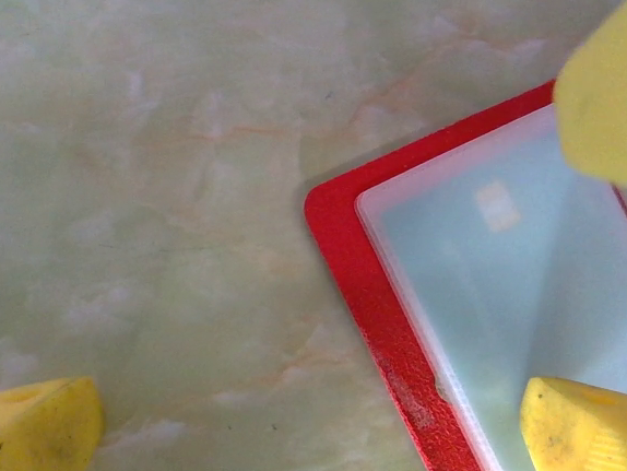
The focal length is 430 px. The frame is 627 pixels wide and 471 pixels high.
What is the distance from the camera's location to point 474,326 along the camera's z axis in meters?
0.10

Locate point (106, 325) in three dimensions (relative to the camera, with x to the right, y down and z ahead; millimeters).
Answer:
(-47, 20, 95)

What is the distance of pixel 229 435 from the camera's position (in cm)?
9.6

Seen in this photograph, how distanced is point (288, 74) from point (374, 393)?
0.264ft

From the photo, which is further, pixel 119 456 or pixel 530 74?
pixel 530 74

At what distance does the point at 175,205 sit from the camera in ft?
0.33

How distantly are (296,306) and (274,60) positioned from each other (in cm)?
6.2

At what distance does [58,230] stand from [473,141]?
4.03 inches

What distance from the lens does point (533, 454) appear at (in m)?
0.09

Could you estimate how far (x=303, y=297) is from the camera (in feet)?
0.33

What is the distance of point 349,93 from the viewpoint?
10.9 centimetres

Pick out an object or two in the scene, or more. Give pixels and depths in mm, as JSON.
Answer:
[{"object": "card holder", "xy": [390, 337], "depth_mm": 101}]

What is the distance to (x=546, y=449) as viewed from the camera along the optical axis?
88 millimetres

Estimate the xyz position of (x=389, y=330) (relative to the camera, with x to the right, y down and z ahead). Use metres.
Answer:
(0.018, 0.022, 0.101)

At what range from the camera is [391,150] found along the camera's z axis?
10.9 cm

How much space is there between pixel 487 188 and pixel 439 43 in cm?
4.1

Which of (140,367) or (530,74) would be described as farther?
(530,74)
